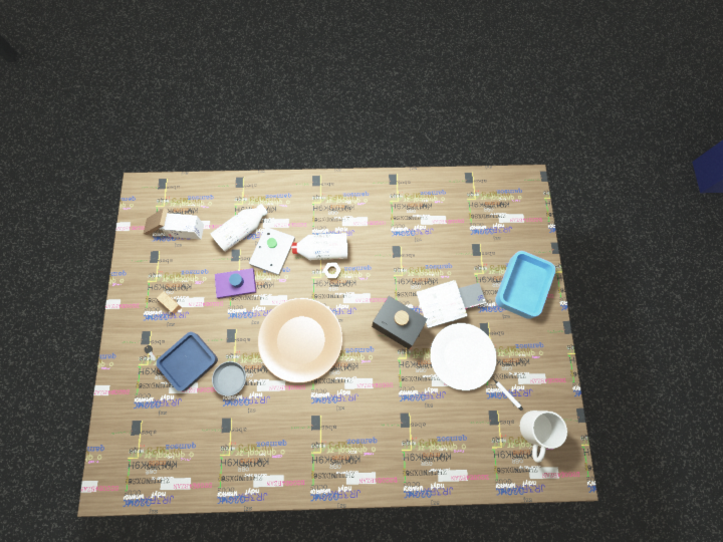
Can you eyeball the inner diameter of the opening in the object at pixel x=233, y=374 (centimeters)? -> 7.8
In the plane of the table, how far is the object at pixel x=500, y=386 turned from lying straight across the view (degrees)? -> 48
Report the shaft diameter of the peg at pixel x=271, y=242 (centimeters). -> 2.7
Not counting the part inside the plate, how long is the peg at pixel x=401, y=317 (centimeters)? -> 1.7
